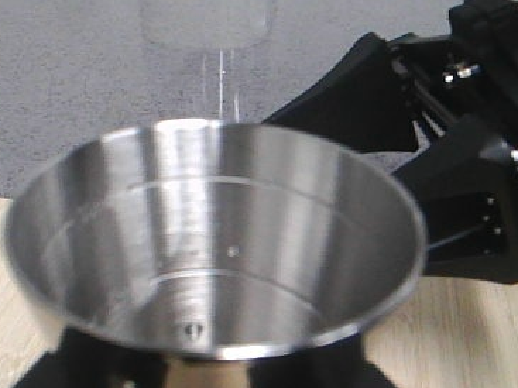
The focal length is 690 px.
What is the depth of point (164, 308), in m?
0.13
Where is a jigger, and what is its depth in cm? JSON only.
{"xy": [206, 264], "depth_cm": 12.7}
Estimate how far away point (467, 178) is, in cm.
21.3
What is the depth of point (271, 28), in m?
0.63
